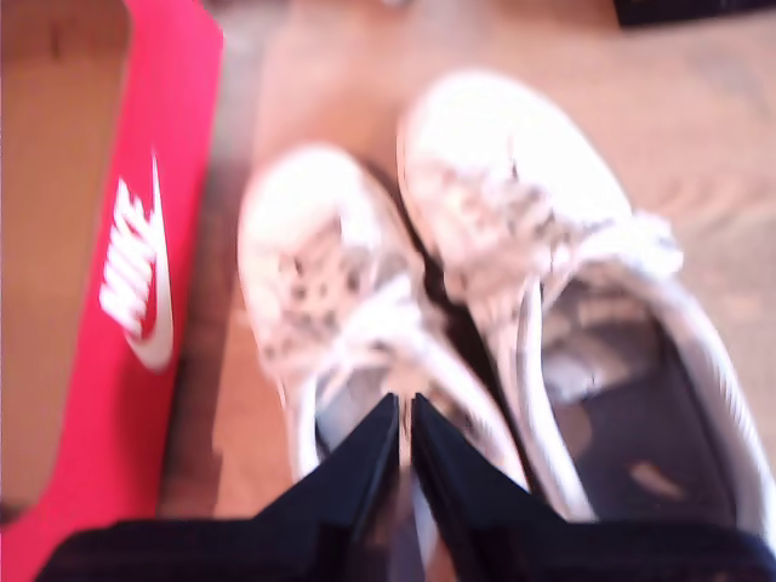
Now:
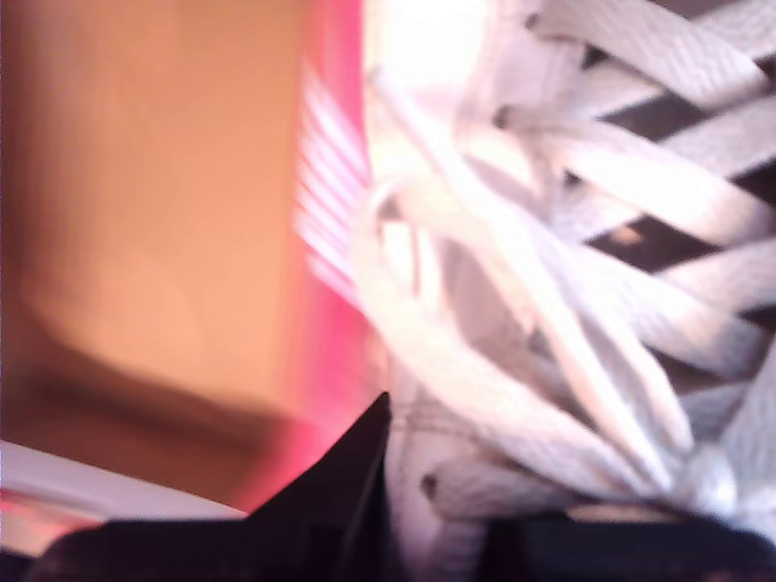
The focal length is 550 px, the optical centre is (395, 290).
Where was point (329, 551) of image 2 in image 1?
on the gripper
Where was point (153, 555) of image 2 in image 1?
on the gripper
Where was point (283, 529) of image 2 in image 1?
on the gripper
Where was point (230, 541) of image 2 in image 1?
on the gripper
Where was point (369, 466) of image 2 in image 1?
on the gripper
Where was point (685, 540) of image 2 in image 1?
on the gripper
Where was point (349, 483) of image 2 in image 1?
on the gripper
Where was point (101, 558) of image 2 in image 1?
on the gripper
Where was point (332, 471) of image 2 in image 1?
on the gripper
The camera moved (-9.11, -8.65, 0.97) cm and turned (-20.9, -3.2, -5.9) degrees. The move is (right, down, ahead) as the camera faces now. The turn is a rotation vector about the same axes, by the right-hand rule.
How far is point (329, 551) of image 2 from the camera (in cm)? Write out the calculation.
Same point in image 1: it moves with the camera, so can't triangulate
Estimated depth ~ 6.5 cm
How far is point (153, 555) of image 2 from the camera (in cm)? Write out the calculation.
Same point in image 1: it moves with the camera, so can't triangulate
Estimated depth ~ 5.3 cm
